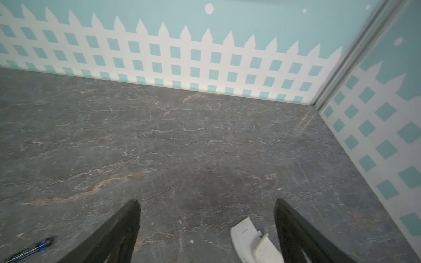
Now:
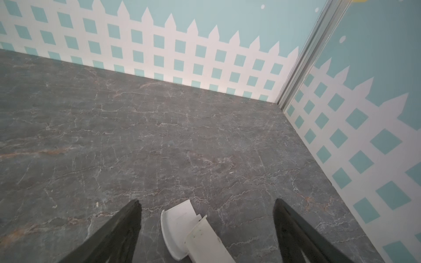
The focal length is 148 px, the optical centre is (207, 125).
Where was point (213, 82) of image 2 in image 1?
[246, 87]
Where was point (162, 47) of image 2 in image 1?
[199, 59]
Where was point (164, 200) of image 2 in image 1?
[228, 217]
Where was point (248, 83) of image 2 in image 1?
[283, 86]
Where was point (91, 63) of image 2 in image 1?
[135, 79]
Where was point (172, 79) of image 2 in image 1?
[206, 88]
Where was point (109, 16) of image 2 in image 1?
[151, 36]
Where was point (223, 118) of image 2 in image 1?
[263, 129]
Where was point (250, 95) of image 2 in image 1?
[284, 97]
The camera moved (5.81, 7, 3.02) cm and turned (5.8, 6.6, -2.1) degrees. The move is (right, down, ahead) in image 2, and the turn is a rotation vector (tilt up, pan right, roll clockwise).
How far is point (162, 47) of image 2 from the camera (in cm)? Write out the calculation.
Match in image 1: (199, 59)
Lens distortion: small, but non-square pixels can throw off triangulation
Estimated depth: about 42.4 cm
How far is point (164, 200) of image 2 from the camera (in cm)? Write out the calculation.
Match in image 1: (228, 217)
Lens distortion: small, but non-square pixels can throw off triangulation
Estimated depth: about 19.2 cm
